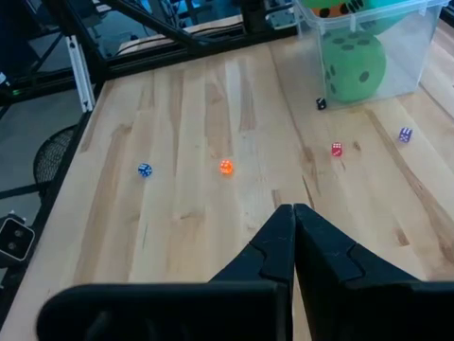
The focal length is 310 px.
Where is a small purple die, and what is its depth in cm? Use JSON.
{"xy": [406, 133], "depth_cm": 41.0}
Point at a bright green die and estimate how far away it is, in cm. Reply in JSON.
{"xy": [353, 53], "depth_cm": 41.8}
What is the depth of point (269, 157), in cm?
43.9
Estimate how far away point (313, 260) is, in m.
0.079
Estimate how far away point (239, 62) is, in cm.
63.6
